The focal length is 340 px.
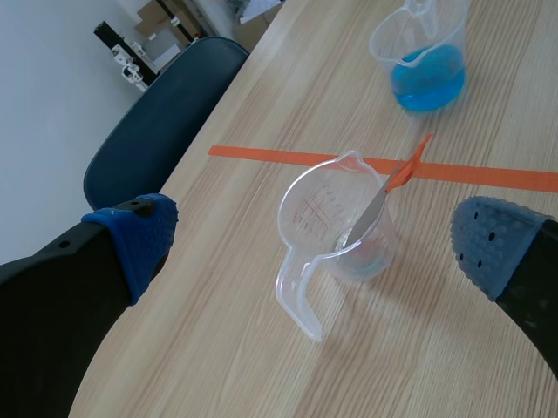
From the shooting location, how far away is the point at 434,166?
0.348 metres

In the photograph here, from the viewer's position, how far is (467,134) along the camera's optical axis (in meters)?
0.349

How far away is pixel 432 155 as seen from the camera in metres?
0.356

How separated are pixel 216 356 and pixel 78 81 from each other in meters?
1.504

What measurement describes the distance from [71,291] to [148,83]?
1.869 m

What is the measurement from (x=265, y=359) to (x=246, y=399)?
39 mm

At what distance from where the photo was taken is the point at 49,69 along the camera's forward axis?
131.0cm

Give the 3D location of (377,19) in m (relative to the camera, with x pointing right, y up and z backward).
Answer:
(0.150, 0.306, -0.530)

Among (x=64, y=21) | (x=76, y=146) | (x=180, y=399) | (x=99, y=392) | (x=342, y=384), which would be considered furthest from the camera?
(x=64, y=21)

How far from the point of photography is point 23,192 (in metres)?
1.029

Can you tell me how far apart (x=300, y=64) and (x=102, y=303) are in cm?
56.4

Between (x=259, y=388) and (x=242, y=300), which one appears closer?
(x=259, y=388)

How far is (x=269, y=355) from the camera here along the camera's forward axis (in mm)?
330

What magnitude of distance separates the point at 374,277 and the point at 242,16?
2.287m

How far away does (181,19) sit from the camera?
6.937 feet

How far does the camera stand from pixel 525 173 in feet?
0.984

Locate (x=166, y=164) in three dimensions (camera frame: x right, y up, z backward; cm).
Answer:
(-21.9, 9.7, -65.3)

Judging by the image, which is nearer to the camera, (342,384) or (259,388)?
(342,384)

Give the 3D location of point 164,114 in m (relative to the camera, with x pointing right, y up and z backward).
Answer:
(-0.227, 0.195, -0.661)

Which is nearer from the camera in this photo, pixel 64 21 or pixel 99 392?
pixel 99 392

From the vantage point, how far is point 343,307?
1.045 feet

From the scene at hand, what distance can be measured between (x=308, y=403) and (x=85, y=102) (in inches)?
60.11

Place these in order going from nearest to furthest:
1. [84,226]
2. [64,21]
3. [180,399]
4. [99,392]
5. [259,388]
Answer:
[84,226], [259,388], [180,399], [99,392], [64,21]
